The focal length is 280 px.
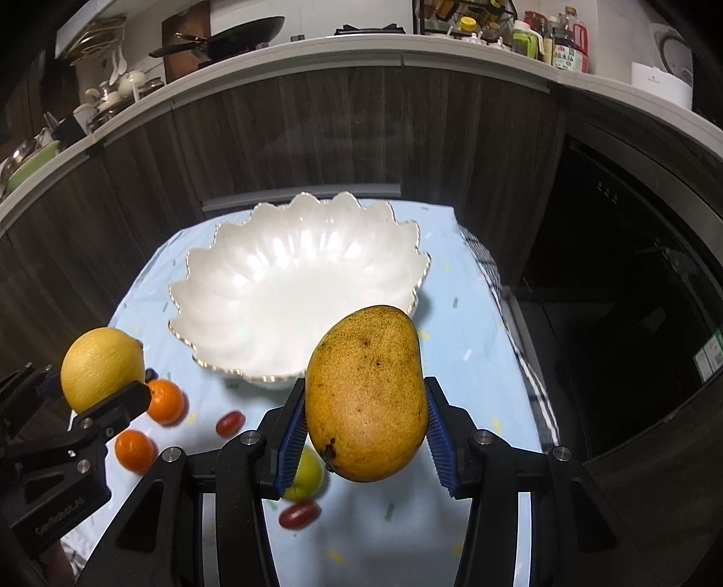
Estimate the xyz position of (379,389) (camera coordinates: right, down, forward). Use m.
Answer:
(0.005, 0.026, 0.090)

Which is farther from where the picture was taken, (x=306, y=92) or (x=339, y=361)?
(x=306, y=92)

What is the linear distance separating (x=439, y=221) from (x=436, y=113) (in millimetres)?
317

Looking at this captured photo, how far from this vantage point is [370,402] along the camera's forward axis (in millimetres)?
87

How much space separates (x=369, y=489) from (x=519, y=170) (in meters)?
0.734

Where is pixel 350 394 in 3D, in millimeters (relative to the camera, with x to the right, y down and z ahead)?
(-5, 27, 89)

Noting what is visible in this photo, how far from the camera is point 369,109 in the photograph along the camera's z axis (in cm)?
49.8

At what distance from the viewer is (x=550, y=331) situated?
0.619m

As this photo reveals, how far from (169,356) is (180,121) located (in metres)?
0.635

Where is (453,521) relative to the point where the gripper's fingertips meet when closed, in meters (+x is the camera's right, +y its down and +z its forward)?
(0.065, 0.122, 0.029)

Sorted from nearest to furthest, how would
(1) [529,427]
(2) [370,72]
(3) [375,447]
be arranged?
(3) [375,447] → (1) [529,427] → (2) [370,72]

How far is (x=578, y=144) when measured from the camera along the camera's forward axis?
39.1cm

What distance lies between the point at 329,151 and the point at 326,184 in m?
0.091

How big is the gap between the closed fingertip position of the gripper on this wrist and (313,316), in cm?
18.1

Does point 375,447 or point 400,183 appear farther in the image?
point 400,183

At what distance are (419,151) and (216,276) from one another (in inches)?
20.49

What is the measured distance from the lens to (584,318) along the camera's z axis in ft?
1.554

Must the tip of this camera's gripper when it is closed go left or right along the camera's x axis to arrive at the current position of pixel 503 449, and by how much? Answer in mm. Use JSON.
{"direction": "right", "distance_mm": 38}

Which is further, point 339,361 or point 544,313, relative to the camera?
point 544,313

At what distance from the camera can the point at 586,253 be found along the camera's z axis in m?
0.449

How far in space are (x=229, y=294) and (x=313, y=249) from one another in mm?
128

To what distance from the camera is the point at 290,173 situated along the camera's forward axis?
0.625 metres

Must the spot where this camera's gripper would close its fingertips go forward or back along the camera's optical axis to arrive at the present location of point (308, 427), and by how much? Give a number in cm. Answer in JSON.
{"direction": "back", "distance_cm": 3.7}

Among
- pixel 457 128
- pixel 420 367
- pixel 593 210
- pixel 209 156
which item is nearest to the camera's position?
pixel 420 367

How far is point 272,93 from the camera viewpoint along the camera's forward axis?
460 millimetres

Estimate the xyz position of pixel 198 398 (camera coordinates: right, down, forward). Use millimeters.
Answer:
(-169, 89, 236)

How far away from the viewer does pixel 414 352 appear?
109 mm
